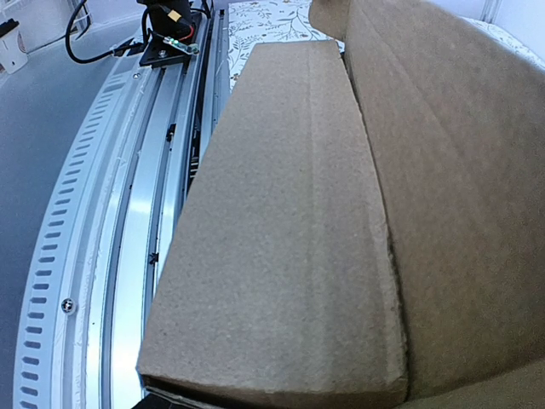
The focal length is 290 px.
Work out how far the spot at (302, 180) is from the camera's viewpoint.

about 7.5 centimetres

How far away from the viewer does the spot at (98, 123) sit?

about 26.2 centimetres

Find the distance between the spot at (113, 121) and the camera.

about 26.1 centimetres

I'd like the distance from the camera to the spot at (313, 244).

about 6.1 centimetres

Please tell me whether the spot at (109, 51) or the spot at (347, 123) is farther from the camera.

the spot at (109, 51)

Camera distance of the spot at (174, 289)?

about 5.5 centimetres

